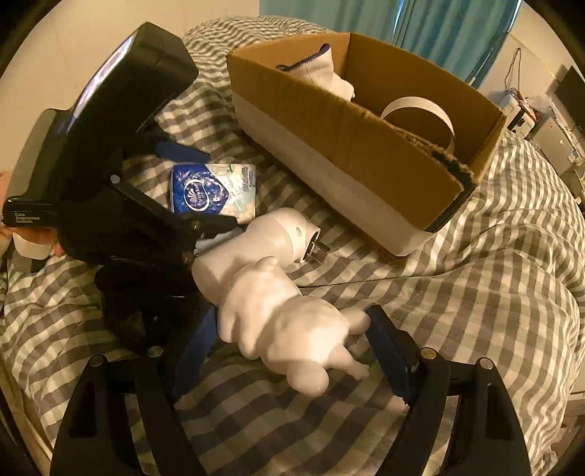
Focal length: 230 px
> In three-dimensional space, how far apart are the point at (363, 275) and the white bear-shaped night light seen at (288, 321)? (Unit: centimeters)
10.7 cm
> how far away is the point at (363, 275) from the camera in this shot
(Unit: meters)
0.183 m
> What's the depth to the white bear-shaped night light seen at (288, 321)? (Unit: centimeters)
9.8 cm
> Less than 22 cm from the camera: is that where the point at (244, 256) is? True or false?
True
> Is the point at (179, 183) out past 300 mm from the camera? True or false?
False
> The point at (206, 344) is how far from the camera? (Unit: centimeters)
9.2 cm
